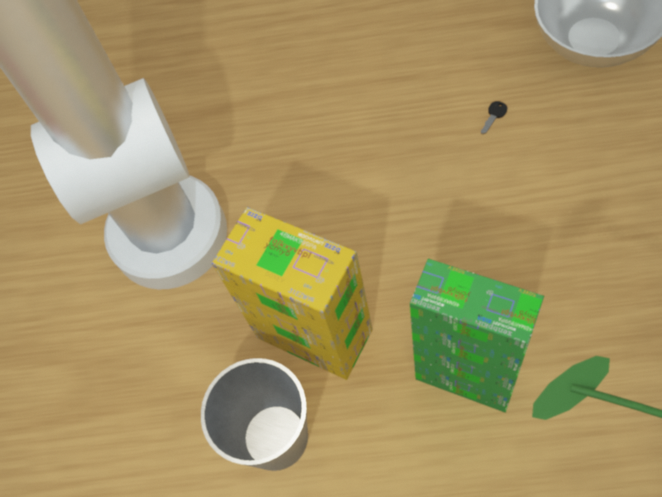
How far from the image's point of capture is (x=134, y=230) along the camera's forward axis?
0.713 m

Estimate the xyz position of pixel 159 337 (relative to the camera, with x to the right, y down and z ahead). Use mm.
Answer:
(-171, 89, 751)

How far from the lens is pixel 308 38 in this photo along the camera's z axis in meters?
0.903

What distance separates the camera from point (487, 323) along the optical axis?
0.521 metres

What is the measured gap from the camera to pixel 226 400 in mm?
645

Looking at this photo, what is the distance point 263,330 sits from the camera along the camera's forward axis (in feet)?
2.288

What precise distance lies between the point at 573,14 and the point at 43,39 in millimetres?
601

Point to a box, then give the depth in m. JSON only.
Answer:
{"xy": [471, 333], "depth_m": 0.537}

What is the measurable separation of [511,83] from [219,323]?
41.4 cm

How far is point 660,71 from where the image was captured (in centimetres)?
82.0

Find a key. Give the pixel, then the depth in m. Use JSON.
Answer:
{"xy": [494, 114], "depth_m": 0.817}

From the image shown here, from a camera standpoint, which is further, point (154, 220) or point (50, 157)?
point (154, 220)

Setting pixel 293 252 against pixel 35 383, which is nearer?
pixel 293 252

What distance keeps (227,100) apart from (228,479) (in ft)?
1.404

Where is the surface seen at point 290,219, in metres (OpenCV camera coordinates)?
(-0.043, -0.030, 0.794)

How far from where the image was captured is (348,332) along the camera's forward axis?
2.120ft

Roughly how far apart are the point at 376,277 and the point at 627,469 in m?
0.284

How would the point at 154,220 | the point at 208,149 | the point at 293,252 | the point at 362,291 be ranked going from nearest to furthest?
the point at 293,252, the point at 362,291, the point at 154,220, the point at 208,149

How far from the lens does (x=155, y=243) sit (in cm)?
73.6
